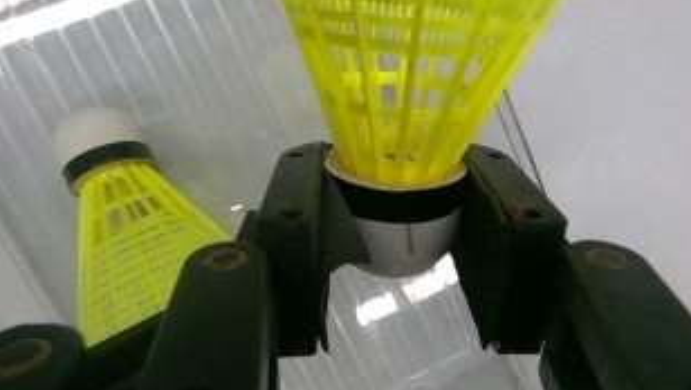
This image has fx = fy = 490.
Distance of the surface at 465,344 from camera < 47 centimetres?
yep
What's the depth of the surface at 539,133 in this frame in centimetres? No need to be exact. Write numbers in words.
twenty centimetres
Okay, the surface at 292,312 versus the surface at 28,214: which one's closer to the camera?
the surface at 292,312
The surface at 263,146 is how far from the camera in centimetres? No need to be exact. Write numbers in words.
eighteen centimetres
